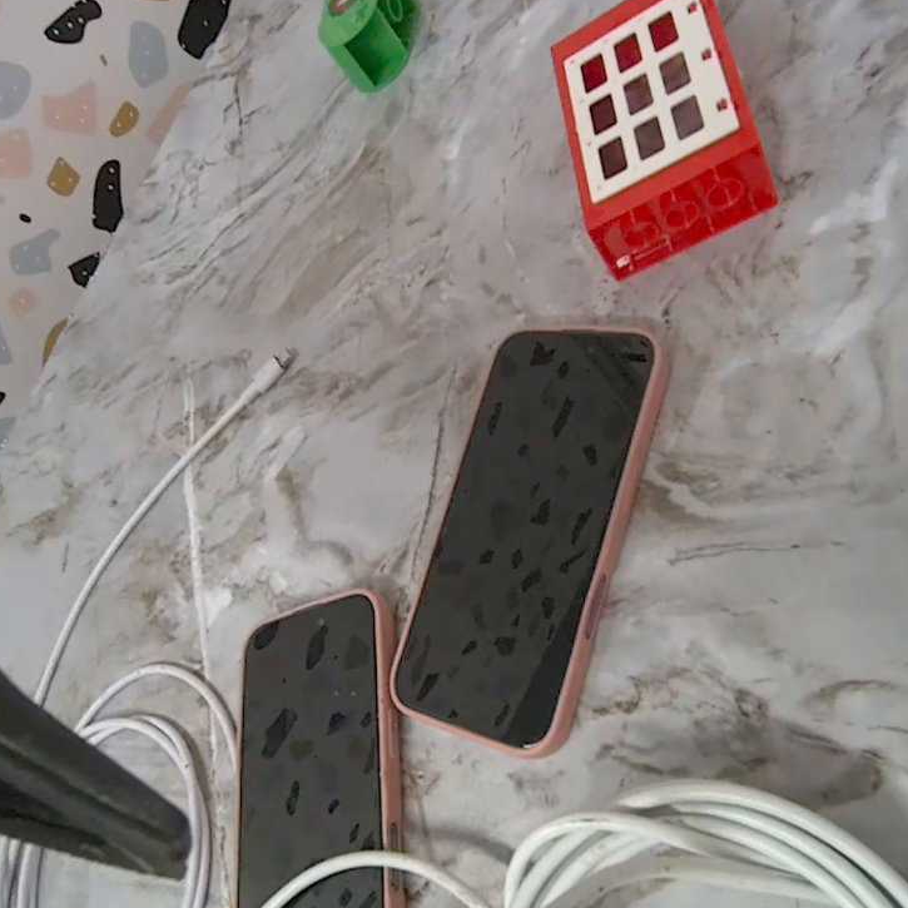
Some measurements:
Camera-to-red block @ (660,127) range? Give it in mm. -> Roughly 303 millimetres from the viewpoint.
30 millimetres: is the red block @ (660,127) wider than that? -> yes
how long the red block @ (660,127) is? Give it in mm. -> It comes to about 96 millimetres.
